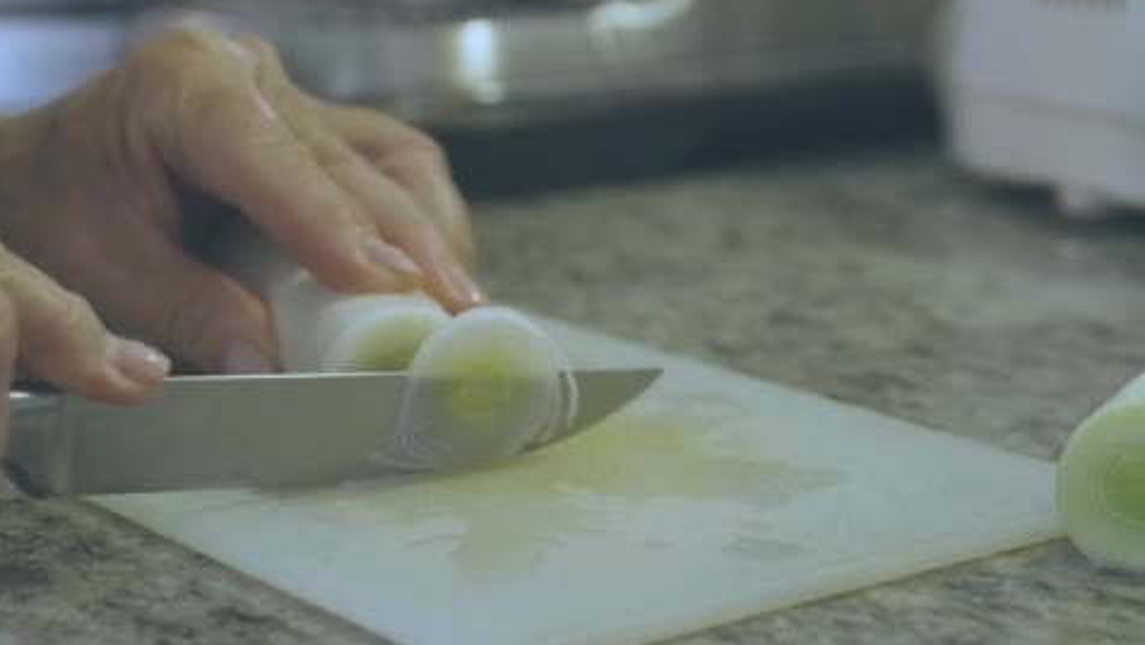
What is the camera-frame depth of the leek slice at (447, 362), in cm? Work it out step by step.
Edges: (220, 266), (577, 385)
Physical size parallel to the image plane ≈ 8.5 cm
Size in pixels = √((577 - 220)² + (385 - 266)²) = 376 px
Focal length ≈ 3350 px
Distance = focal length × physical size / size in pixels = 3350 × 8.5 / 376 = 75.7 cm
